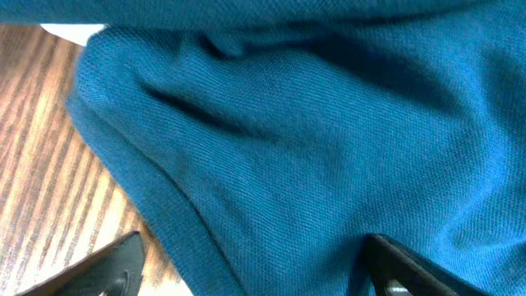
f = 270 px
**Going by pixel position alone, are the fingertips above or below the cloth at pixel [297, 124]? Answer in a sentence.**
In the image, the fingertips are below the cloth at pixel [297, 124].

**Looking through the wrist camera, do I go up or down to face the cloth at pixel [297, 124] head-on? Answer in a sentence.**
Move the hand up.

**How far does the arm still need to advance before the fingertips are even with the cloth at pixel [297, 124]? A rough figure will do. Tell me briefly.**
Close to 1 centimeter.

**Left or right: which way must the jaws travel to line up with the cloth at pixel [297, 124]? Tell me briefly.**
Right, that's it.

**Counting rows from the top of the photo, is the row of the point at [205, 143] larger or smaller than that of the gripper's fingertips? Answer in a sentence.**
The row number is smaller for the point at [205, 143].

